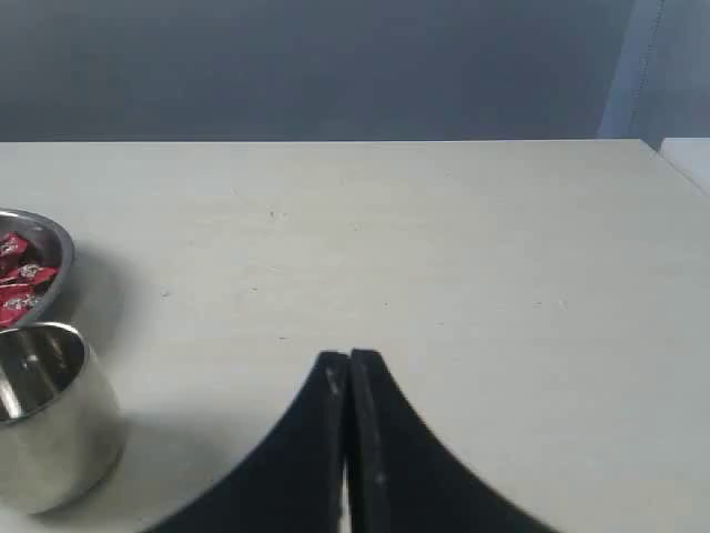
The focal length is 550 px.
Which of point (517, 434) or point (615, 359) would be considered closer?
point (517, 434)

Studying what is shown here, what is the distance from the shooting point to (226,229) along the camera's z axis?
497mm

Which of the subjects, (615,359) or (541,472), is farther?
(615,359)

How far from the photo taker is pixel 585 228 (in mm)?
493

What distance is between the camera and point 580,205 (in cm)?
52.4

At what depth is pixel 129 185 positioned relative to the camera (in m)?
0.57

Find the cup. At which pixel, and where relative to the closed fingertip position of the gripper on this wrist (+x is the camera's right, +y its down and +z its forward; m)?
(50, 428), offset (-0.135, 0.051, 0.127)

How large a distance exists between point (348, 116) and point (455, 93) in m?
0.15

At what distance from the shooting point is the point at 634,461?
0.979 feet

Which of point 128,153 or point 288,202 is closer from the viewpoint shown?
point 288,202

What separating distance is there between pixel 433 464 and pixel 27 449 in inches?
9.43

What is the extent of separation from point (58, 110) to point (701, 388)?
796 millimetres

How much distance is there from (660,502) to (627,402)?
0.06m

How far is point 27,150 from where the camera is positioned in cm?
64.5

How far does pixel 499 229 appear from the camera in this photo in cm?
49.3

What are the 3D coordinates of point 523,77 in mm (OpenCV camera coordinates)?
(232, -227, 755)

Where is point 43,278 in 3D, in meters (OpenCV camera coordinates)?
(-0.228, 0.026, 0.406)

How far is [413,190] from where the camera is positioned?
0.55 m
